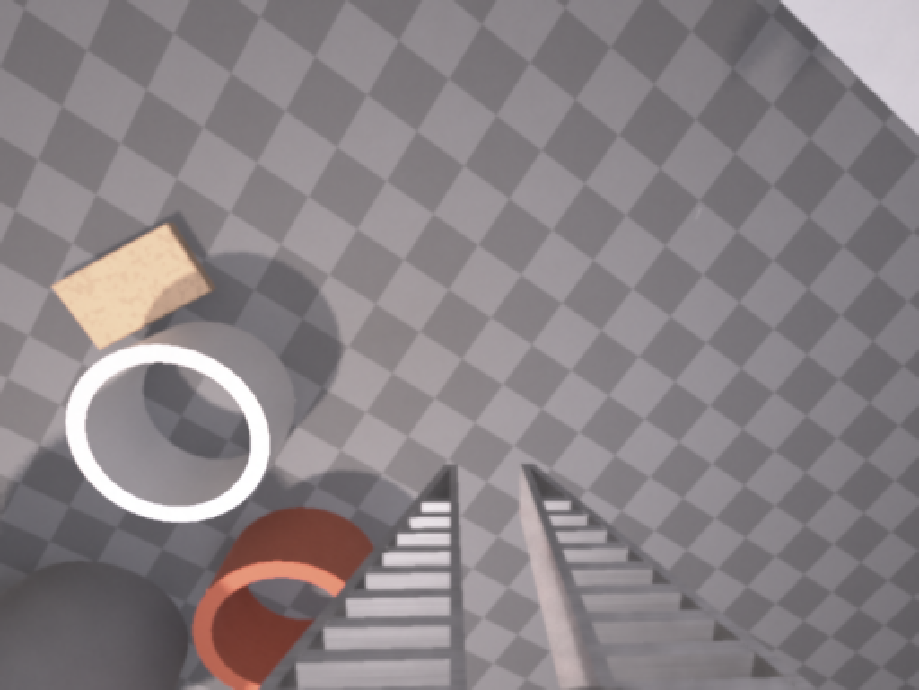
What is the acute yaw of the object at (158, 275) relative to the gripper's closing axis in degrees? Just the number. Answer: 26
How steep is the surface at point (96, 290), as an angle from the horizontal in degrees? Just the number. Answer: 0
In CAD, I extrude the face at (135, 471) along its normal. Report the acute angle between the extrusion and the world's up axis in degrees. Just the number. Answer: 90
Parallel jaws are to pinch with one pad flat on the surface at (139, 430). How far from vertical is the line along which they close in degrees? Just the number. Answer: 90
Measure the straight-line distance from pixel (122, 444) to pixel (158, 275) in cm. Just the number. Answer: 9
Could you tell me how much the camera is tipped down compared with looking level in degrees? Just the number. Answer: 74
